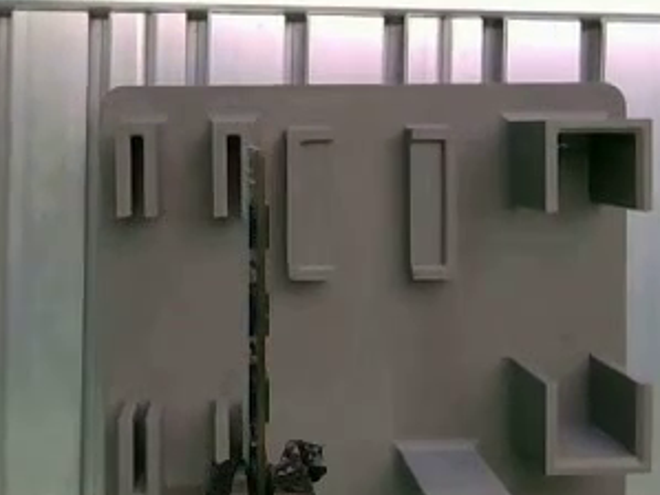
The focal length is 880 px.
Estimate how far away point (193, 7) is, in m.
0.353
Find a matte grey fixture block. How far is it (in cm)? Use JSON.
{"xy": [411, 281], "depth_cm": 34.5}
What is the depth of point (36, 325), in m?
0.354
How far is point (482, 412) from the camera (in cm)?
34.5
